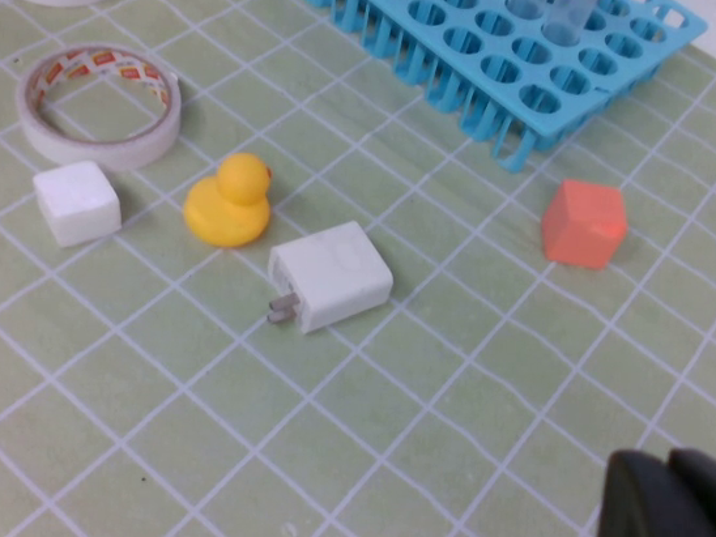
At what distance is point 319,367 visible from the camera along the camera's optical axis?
41.6cm

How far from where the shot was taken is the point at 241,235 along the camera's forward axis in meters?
0.440

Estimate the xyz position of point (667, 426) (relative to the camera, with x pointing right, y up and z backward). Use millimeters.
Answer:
(170, -88, -442)

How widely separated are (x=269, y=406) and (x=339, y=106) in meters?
0.230

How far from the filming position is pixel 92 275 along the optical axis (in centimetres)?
42.0

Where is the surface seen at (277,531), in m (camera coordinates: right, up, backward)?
(-0.037, -0.121, -0.362)

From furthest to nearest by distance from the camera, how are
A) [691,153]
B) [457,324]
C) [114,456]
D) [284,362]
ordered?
1. [691,153]
2. [457,324]
3. [284,362]
4. [114,456]

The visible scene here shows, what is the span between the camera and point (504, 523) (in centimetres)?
38.8

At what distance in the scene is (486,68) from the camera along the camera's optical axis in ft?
1.730

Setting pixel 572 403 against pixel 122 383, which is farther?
pixel 572 403

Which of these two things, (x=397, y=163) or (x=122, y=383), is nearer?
(x=122, y=383)

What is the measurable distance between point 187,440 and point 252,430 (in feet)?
0.105

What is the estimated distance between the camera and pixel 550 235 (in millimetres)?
492

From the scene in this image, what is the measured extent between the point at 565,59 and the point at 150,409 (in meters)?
0.350

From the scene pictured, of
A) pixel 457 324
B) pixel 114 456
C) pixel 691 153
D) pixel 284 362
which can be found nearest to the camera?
pixel 114 456

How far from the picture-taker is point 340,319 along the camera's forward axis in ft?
1.415

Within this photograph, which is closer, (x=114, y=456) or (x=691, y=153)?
(x=114, y=456)

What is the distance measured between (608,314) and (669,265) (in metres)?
0.067

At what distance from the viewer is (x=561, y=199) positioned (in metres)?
0.485

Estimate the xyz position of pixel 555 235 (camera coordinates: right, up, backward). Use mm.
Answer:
(120, 20, -483)

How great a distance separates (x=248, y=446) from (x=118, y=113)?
23.4 centimetres

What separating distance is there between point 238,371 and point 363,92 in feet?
0.779

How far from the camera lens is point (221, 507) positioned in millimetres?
363
